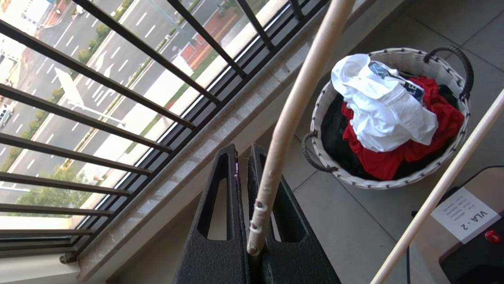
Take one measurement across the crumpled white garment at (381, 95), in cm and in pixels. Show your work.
Actual span ≈ 25.5 cm
Edges: (362, 53), (404, 143)
Apparent span = √((404 - 362)² + (143 - 53)²) = 99 px
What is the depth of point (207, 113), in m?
1.06
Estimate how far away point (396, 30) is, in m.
1.09
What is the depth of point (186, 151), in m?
1.15
